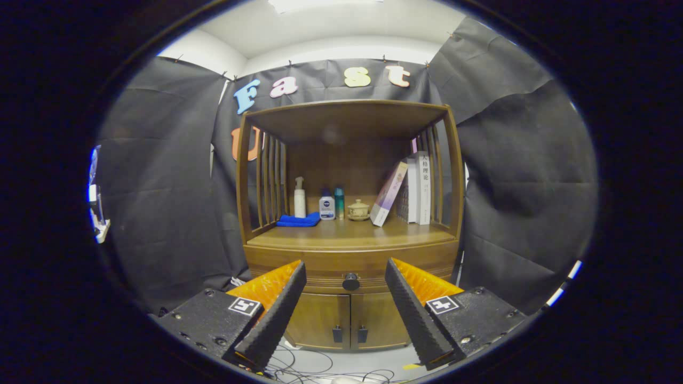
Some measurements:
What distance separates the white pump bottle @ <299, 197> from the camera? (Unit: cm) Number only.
66.4

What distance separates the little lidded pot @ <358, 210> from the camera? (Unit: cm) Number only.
62.8

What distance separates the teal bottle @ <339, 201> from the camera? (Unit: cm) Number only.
68.7

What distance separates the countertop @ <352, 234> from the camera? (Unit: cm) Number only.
46.0

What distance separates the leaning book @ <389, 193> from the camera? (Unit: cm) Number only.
52.7

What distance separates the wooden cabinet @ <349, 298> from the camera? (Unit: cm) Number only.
35.3

